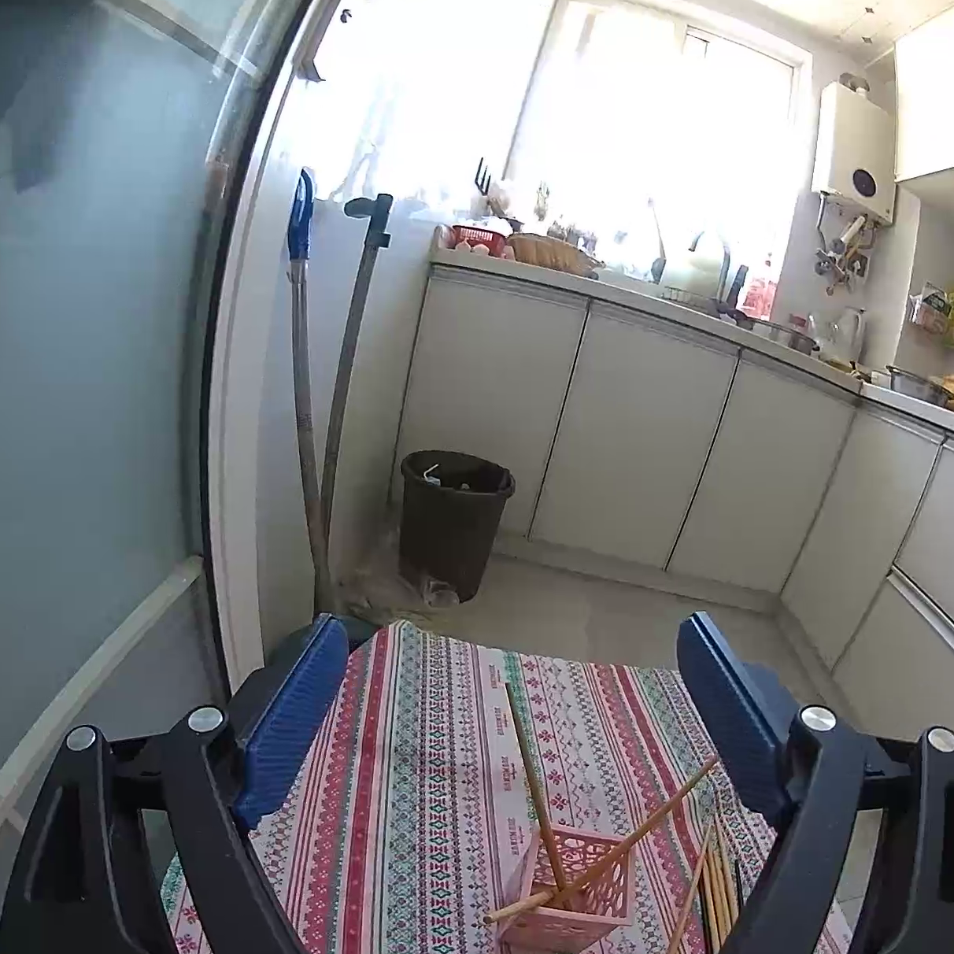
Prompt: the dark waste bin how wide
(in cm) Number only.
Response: 22.2

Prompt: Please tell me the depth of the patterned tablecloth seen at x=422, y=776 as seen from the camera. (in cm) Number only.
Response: 40.5

